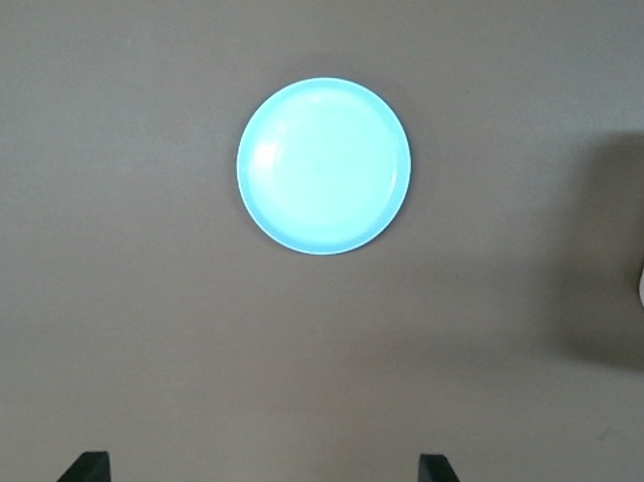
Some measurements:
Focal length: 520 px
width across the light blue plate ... 0.18m
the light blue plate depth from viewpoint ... 0.57m
